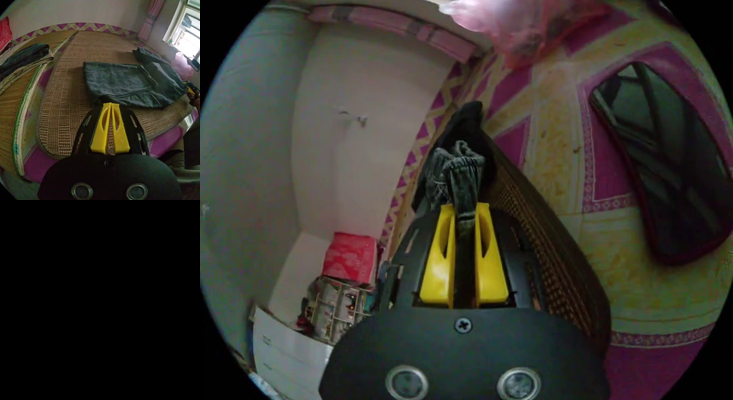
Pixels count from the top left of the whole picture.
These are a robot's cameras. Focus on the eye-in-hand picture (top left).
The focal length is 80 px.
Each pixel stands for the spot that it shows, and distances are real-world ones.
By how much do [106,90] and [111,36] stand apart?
1.39 metres

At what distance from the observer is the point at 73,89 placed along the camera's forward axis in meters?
0.33

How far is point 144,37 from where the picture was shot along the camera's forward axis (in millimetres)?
1326

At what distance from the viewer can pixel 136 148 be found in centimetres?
5.5

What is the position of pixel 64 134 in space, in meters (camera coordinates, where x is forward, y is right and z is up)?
(0.222, -0.114, -0.104)

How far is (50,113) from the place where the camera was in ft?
0.84

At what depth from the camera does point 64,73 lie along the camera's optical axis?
0.39 m

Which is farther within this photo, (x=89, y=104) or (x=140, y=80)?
(x=140, y=80)

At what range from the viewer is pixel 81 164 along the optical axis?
46mm

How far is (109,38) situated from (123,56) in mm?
729

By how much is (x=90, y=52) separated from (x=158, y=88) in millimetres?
580

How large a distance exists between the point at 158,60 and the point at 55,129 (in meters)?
0.84

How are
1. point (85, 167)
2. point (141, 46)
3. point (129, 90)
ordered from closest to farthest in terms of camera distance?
point (85, 167)
point (129, 90)
point (141, 46)

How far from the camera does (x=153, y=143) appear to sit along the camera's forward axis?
0.23 metres

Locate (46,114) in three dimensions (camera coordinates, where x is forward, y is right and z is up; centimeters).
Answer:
(25.2, -19.9, -4.8)

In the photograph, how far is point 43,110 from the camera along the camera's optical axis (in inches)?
10.14

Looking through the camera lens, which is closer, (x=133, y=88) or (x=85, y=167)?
(x=85, y=167)

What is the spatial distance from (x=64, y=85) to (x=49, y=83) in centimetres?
8.3

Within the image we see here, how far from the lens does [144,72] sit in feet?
1.41

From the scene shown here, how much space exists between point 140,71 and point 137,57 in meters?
0.26

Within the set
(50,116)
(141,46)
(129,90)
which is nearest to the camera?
(50,116)

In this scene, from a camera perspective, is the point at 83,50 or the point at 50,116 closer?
the point at 50,116

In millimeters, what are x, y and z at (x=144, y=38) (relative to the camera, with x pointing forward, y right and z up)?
(1346, 988, 1494)
